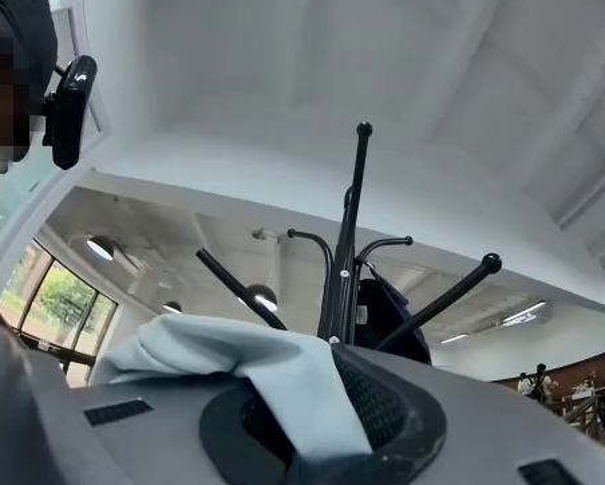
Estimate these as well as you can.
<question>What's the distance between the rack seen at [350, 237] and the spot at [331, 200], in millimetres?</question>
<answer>893 millimetres</answer>
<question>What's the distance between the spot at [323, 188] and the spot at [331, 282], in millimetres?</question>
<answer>1021 millimetres</answer>
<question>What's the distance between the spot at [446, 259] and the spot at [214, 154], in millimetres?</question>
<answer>1688 millimetres</answer>
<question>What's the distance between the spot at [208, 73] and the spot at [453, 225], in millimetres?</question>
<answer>2680 millimetres</answer>
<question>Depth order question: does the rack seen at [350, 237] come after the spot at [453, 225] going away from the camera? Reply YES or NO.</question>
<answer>NO</answer>
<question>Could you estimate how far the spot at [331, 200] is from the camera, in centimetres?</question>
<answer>115.0 centimetres</answer>
